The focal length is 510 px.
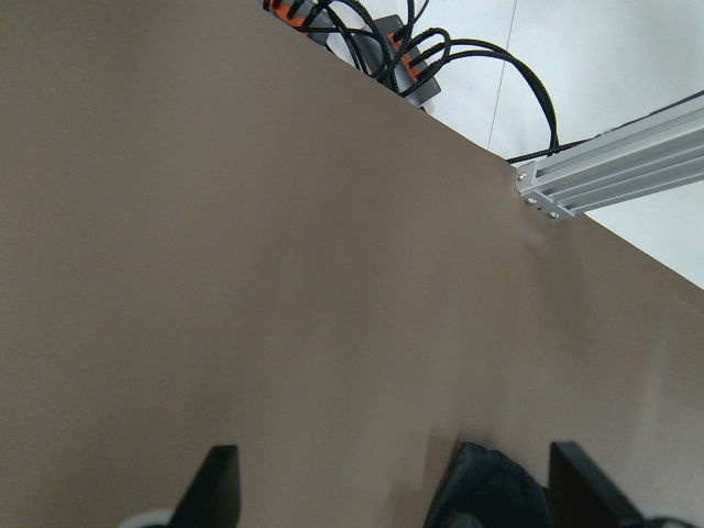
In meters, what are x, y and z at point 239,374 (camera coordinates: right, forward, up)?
(-0.072, 0.328, -0.069)

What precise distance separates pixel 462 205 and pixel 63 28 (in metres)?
0.33

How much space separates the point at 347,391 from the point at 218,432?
95mm

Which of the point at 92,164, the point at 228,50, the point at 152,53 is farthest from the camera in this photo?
the point at 228,50

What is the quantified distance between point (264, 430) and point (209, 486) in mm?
216

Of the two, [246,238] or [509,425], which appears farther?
[509,425]

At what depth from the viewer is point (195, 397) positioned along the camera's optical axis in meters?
0.31

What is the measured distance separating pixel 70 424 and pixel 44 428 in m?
0.01

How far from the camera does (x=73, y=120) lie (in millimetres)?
302

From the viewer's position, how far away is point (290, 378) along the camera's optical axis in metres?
0.35

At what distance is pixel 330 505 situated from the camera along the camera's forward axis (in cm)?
33.9

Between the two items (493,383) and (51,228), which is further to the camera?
(493,383)

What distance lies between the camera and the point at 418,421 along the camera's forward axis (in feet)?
1.28

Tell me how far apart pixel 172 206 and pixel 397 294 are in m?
0.18

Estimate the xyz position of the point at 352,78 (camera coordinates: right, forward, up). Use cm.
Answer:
(0.0, 41.3, 15.1)

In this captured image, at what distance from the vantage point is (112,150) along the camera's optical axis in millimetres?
312

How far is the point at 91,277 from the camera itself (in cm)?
29.5

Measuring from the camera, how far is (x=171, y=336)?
0.31 meters

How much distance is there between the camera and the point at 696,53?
0.91 m

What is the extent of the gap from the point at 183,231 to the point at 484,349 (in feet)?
0.88

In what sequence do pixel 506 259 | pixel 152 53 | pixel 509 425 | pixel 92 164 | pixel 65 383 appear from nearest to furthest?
pixel 65 383 → pixel 92 164 → pixel 152 53 → pixel 509 425 → pixel 506 259

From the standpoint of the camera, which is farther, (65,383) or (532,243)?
(532,243)

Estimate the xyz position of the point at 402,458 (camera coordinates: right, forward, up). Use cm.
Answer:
(3.6, 37.6, -14.1)
